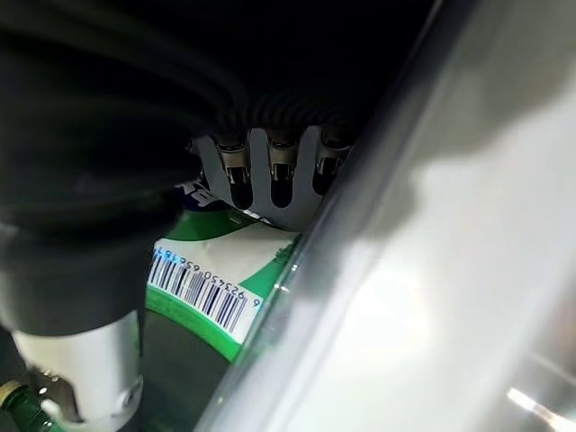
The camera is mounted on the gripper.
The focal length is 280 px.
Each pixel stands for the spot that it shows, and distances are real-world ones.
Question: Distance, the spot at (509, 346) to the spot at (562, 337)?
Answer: 1.1 centimetres

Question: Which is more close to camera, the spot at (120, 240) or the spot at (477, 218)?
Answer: The spot at (120, 240) is closer to the camera.

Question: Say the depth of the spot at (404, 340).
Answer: Estimated at 7.3 centimetres.

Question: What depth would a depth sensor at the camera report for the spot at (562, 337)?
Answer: Somewhere near 6.6 centimetres.

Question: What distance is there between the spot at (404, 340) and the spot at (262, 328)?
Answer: Somewhere around 3.8 centimetres.

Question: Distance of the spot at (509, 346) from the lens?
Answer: The spot at (509, 346) sits about 7.1 centimetres away.

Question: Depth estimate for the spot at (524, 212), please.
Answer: Depth: 6.9 centimetres.

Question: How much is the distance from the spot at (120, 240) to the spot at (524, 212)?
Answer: They're about 9.0 centimetres apart.

